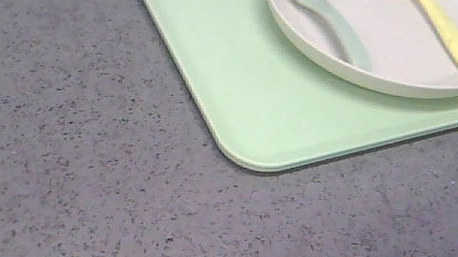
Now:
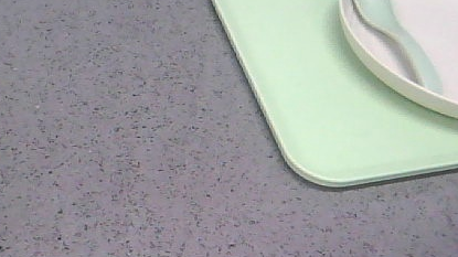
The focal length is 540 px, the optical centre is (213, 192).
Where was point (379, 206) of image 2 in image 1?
[315, 188]
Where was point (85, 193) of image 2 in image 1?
[11, 197]
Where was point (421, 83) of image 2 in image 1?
[350, 61]
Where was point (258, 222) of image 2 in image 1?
[195, 213]
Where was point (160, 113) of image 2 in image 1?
[87, 106]
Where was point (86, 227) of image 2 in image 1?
[14, 233]
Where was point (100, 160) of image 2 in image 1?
[26, 161]
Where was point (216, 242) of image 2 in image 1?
[153, 237]
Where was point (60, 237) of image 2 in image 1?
out of view
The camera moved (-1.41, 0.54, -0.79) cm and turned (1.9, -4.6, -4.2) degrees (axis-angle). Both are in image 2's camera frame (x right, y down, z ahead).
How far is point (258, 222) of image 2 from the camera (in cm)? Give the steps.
Same point in image 1: (195, 213)
Lens distortion: small
With the camera's turn undone = (195, 213) rotated by (-1.9, 4.6, 4.2) degrees = (236, 231)
Shift in x = 236 - 258 = -22 px
Pixels from centre = 236 - 213 = 23 px
Depth = (focal length * move right - pixels from centre * move ahead) / shift = (540 * (-1.41) - 23 * (-0.79)) / (-22) = (-761.4 - (-18.17)) / (-22) = -743.23 / (-22) = 33.8 cm
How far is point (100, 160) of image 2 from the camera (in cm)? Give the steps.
Same point in image 1: (26, 161)
Lens distortion: small
With the camera's turn undone = (26, 161) rotated by (-1.9, 4.6, 4.2) degrees = (76, 168)
Shift in x = 76 - 100 = -24 px
Pixels from centre = 76 - 213 = -137 px
Depth = (focal length * move right - pixels from centre * move ahead) / shift = (540 * (-1.41) - (-137) * (-0.79)) / (-24) = (-761.4 - 108.23) / (-24) = -869.63 / (-24) = 36.2 cm
